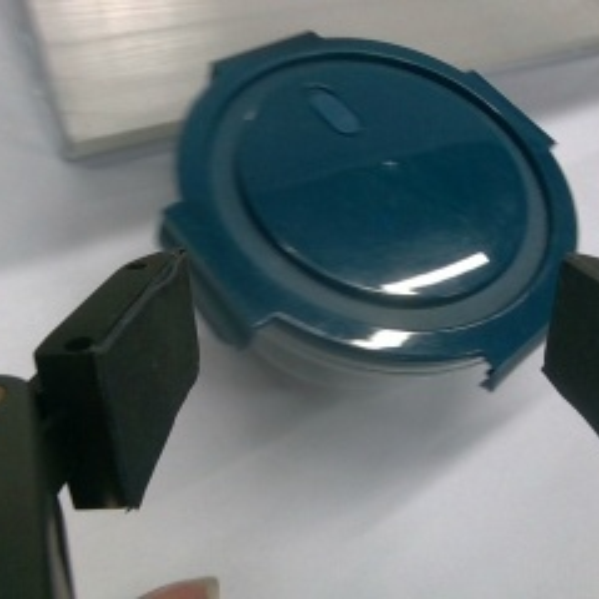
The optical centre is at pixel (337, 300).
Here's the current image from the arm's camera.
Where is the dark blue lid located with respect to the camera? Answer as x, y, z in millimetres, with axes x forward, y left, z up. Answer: (180, -11, 27)
